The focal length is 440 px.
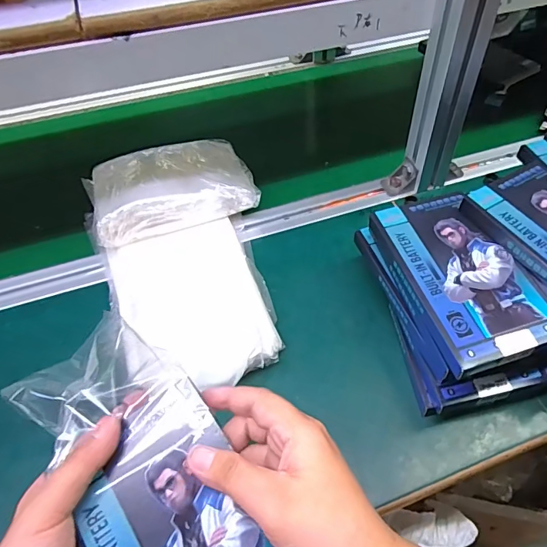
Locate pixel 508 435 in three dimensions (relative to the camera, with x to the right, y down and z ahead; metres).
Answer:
(0.198, 0.136, 0.350)

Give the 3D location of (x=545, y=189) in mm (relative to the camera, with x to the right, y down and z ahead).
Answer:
(247, -76, 375)

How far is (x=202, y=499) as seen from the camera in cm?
25.4

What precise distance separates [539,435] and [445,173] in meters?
0.310

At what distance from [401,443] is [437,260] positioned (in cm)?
15.5

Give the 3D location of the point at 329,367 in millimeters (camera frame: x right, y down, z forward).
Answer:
(54, 88, 403)

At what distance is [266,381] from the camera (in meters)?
0.391

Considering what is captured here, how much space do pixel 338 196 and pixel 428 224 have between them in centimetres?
18.1

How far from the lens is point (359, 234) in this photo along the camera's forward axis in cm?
42.8

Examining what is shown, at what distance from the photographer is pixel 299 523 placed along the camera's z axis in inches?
8.65

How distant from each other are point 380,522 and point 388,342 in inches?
7.63

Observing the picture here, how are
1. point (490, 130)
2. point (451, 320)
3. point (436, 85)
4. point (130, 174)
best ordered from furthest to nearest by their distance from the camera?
point (490, 130), point (130, 174), point (436, 85), point (451, 320)

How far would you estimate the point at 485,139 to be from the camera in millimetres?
591

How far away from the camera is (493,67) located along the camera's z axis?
631 millimetres

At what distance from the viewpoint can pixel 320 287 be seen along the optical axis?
0.453 meters

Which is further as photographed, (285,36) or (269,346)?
(285,36)

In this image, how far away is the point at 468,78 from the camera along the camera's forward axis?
418 millimetres

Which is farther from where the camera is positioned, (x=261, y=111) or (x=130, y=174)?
(x=261, y=111)

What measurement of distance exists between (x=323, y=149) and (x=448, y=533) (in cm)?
69.6

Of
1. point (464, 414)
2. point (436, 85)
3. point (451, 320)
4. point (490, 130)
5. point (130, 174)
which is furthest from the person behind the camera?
point (490, 130)

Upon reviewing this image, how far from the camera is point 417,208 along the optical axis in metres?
0.395

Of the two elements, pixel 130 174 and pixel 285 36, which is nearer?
pixel 130 174

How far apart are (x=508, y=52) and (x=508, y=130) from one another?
15.3 centimetres
